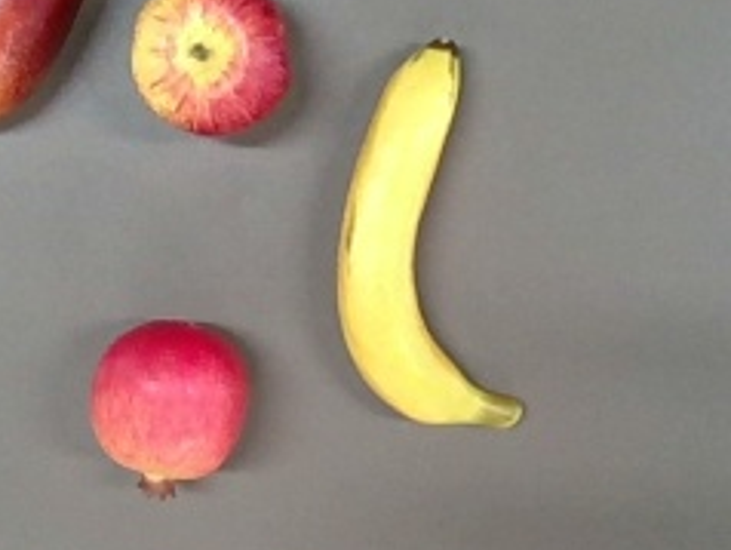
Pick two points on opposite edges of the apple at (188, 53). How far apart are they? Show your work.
True size: about 6.9 cm
Opposite edges: (133, 53), (287, 53)
Size in pixels = 287 - 133 = 154 px
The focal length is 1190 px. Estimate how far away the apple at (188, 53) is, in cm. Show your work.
Depth = focal length * true size / size in pixels = 1190 * 6.9 / 154 = 53.3 cm
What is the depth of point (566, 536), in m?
0.635
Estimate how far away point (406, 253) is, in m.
0.574
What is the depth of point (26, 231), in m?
0.612
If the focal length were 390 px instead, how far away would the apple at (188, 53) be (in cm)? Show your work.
Depth = focal length * true size / size in pixels = 390 * 6.9 / 154 = 17.5 cm
